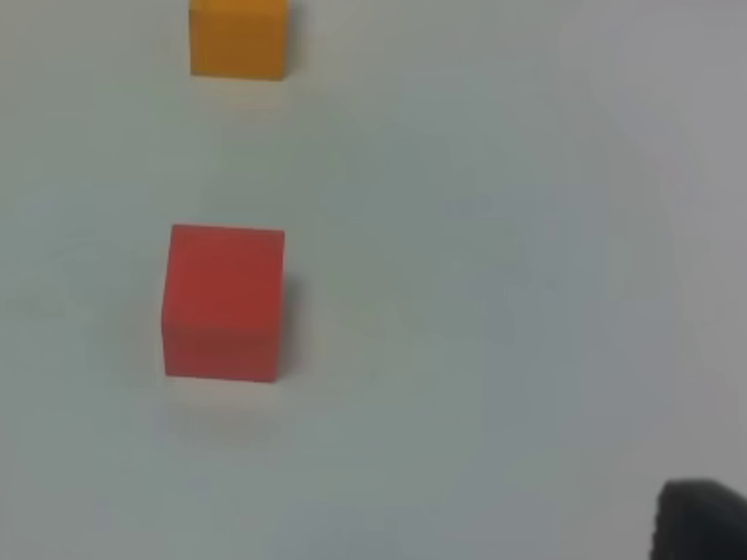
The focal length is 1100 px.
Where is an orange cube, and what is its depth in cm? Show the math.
Position in the image: (240, 9)
Endpoints: (188, 8), (288, 14)
Span in pixels = sqrt((288 - 188)**2 + (14 - 8)**2) = 100 px
Real span ~ 4.1 cm
Distance = focal length * real span / span in pixels = 1100 * 4.1 / 100 = 45.1 cm
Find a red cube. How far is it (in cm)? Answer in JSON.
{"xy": [225, 301], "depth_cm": 36.8}
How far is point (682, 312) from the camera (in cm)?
41.8
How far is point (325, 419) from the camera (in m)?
0.390
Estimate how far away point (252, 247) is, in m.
0.379
